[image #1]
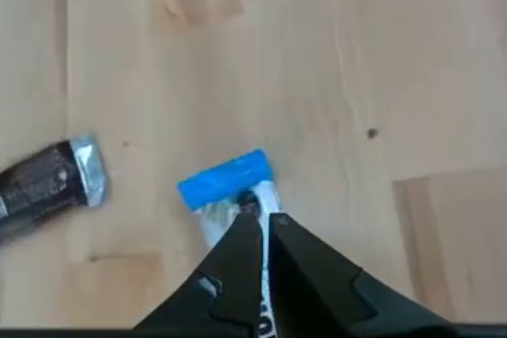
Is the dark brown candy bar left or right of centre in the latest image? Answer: left
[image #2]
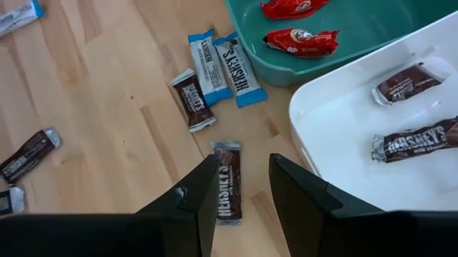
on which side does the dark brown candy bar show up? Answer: right
